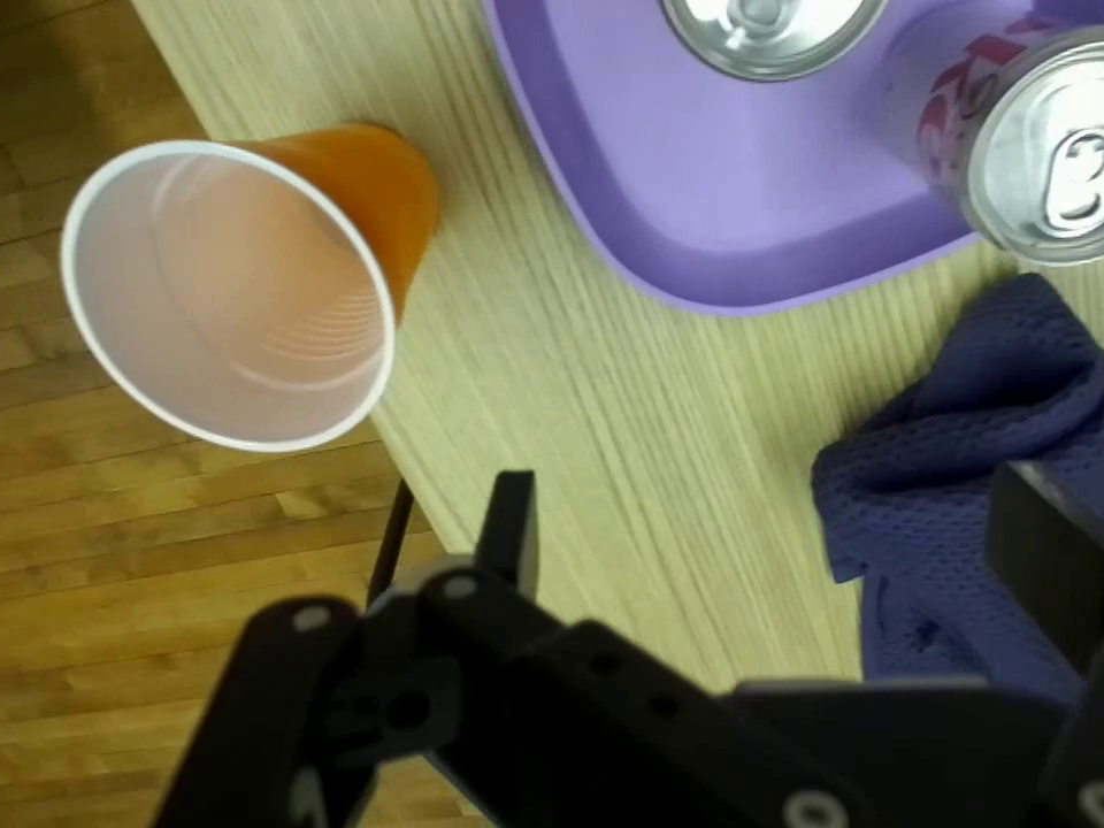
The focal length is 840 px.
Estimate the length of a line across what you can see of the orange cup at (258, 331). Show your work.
True size: about 8.9 cm
Edges: (241, 144), (270, 452)
Size in the image = sqrt((270 - 241)^2 + (452 - 144)^2) = 309 px
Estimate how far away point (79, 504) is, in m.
1.409
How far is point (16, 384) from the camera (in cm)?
130.4
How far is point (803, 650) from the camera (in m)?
0.425
